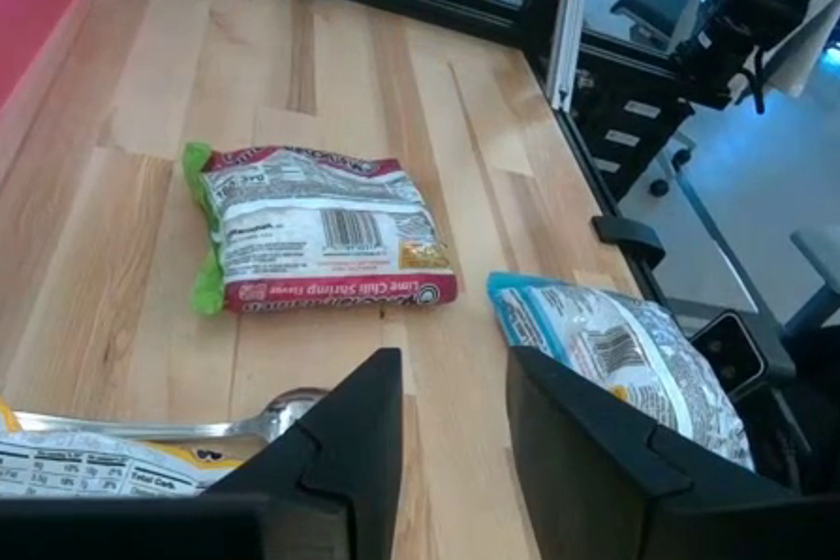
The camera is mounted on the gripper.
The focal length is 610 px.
Question: Would turning the camera left reduce the error in centring the blue-and-white packet @ (628,356)?
Answer: no

Question: Moving the blue-and-white packet @ (628,356) only sideways to close the gap with the green-and-red packet @ (314,232), does it go left or right?
Answer: left

Question: Zoomed in at the bottom of this image and scrolling up, which of the green-and-red packet @ (314,232) or the blue-and-white packet @ (628,356) comes into view first?
Answer: the blue-and-white packet

Question: Scrolling through this picture from its upper end, which of the blue-and-white packet @ (628,356) or the green-and-red packet @ (314,232) do you come across first?
Answer: the green-and-red packet

